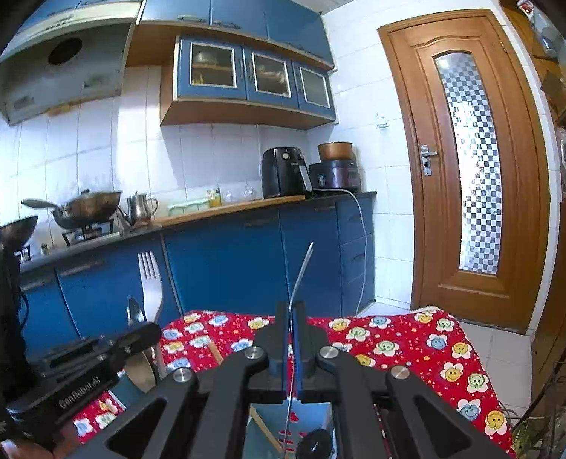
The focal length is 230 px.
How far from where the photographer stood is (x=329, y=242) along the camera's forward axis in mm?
1165

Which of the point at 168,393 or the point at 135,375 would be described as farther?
the point at 135,375

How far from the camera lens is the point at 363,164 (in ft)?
4.725

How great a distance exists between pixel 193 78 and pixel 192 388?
116.7 cm

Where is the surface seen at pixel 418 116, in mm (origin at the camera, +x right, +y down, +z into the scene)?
(782, -685, 1065)

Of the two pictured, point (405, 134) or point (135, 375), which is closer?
point (135, 375)

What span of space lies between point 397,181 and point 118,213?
5.117ft

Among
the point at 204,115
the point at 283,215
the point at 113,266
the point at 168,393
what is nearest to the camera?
the point at 168,393

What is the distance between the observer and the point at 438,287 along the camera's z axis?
1143 mm

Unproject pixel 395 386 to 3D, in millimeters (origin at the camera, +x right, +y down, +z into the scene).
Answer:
(36, 49, 54)

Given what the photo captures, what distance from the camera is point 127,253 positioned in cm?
57.6

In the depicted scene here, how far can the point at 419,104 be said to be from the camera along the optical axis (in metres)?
1.037

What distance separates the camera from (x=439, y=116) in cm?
97.3

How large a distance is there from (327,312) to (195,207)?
0.897 meters

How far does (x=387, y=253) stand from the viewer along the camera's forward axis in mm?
1426

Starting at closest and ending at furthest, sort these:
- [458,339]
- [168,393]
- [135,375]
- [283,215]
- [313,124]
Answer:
[168,393], [135,375], [458,339], [283,215], [313,124]

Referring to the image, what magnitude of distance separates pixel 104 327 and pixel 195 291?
348 millimetres

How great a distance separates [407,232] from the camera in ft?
4.234

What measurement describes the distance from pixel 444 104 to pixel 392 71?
0.396m

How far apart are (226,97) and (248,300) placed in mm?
936

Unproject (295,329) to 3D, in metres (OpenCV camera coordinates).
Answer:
(0.005, 0.043, 0.094)

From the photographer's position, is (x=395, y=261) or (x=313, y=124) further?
(x=313, y=124)

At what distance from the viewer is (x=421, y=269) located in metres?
1.237
